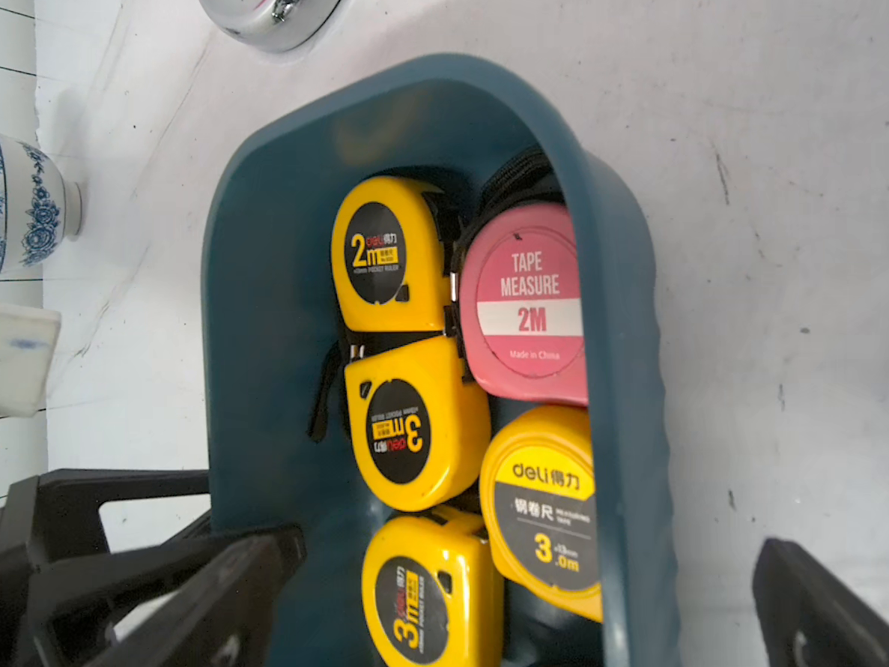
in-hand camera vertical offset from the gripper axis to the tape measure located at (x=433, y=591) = 7.3cm down
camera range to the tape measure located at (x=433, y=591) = 16.8cm
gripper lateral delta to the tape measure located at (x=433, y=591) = 2.9cm left
